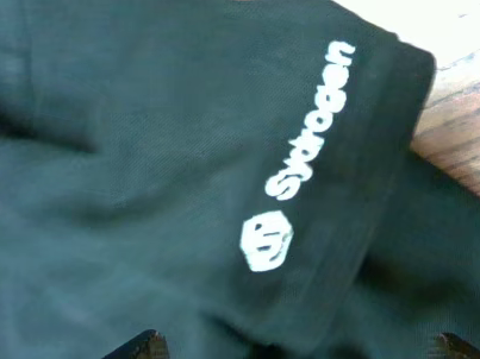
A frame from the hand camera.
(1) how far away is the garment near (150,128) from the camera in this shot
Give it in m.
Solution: 0.150
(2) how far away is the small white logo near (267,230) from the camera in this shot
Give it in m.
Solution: 0.145
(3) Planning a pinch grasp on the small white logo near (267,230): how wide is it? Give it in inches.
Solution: 0.8
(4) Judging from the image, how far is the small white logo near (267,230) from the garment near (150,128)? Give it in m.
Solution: 0.061
